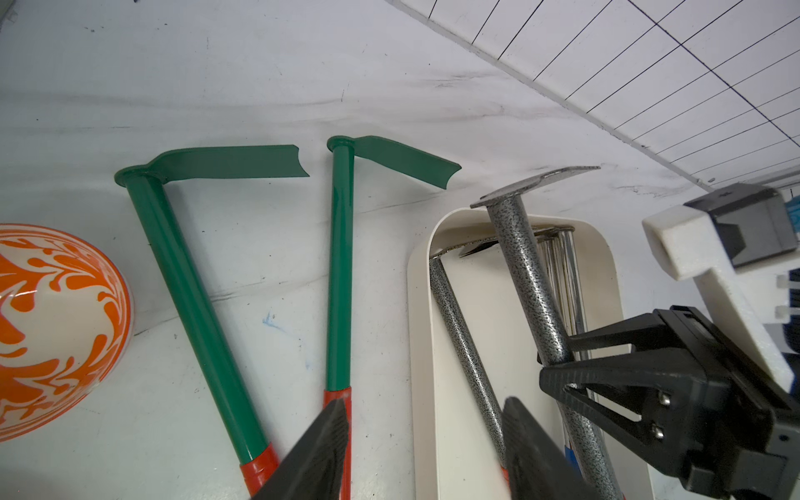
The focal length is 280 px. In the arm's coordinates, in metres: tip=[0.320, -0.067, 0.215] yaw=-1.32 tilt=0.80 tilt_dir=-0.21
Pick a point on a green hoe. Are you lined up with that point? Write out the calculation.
Green hoe: pixel (340, 268)
Where the gripper would land if it went straight down: (331, 355)
Gap right in the picture: about 0.004 m
Gap up in the picture: about 0.074 m
Picture right, in the arm's axes = (cos(yaw), sin(yaw)) = (cos(-1.32), sin(-1.32)) = (0.248, -0.969)
Picture up, in the arm's axes = (-sin(yaw), cos(yaw)) = (0.969, 0.248)
Move = gap right * picture right + gap up * picture up = 0.004 * (0.248, -0.969) + 0.074 * (0.969, 0.248) = (0.073, 0.014) m
Target = tip + move = (0.320, -0.067) + (0.073, 0.014) = (0.393, -0.053) m
Length of the move = sqrt(0.073^2 + 0.014^2) = 0.074 m
Lined up (within 0.02 m)? 0.074 >= 0.02, so no
